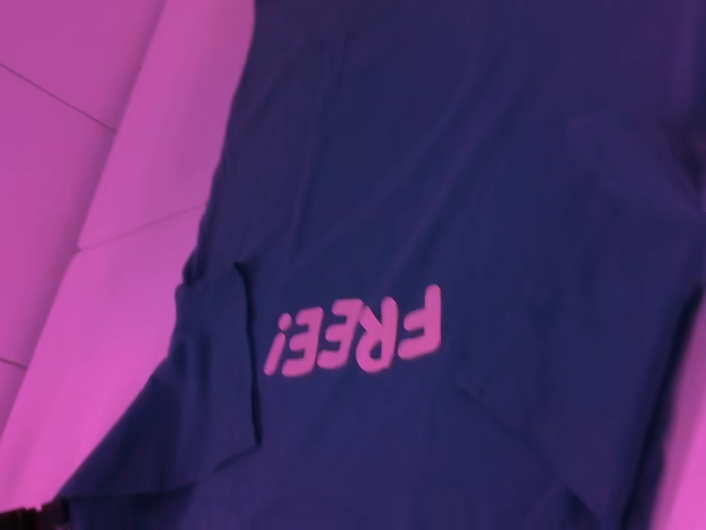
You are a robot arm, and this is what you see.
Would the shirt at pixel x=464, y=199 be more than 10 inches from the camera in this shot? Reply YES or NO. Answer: YES
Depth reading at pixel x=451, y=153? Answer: 18.9 inches
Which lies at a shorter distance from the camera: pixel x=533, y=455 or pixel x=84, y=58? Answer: pixel x=533, y=455
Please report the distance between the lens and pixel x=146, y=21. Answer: 42.5 inches
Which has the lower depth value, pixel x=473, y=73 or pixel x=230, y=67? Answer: pixel x=473, y=73
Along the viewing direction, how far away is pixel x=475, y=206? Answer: 17.4 inches
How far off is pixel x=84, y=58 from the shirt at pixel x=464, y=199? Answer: 30.4 inches
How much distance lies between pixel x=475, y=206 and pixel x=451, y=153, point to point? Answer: 2.3 inches
